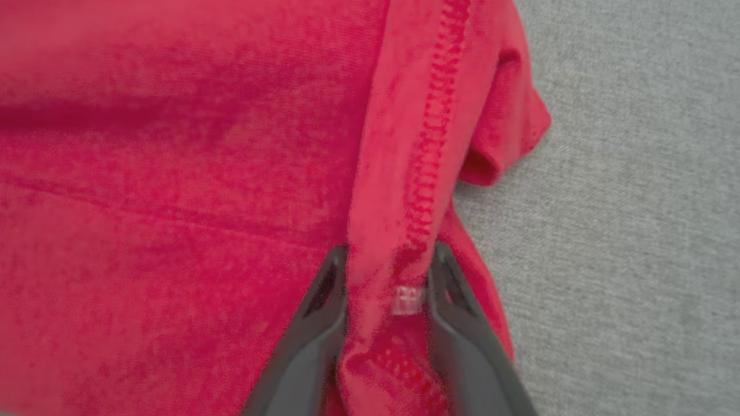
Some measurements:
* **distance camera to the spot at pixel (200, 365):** 8.5 cm
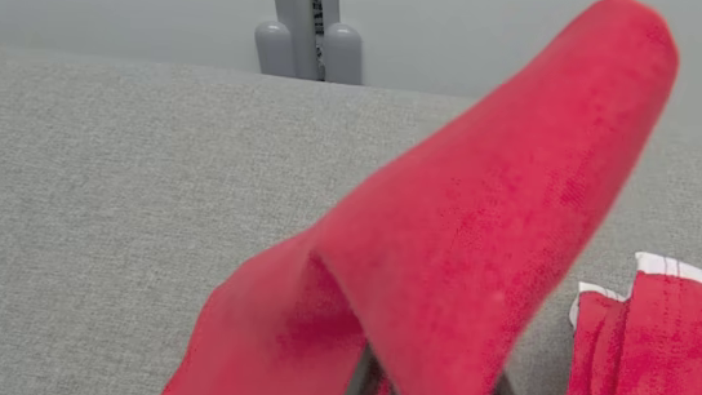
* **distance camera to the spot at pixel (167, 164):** 35.6 cm
